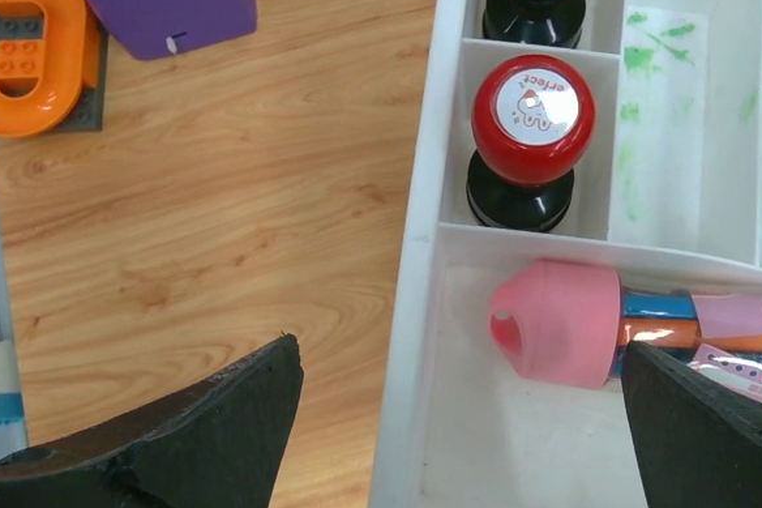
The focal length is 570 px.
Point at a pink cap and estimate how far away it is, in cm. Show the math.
Position in the image: (557, 303)
Edge pixels: (490, 314), (617, 330)
Size in the image = √((617 − 490)² + (330 − 314)²) = 128 px
True size ≈ 4.2 cm
Depth = focal length × true size / size in the image = 570 × 4.2 / 128 = 18.7 cm
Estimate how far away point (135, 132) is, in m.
0.449
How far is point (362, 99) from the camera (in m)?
0.454
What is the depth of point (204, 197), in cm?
44.0
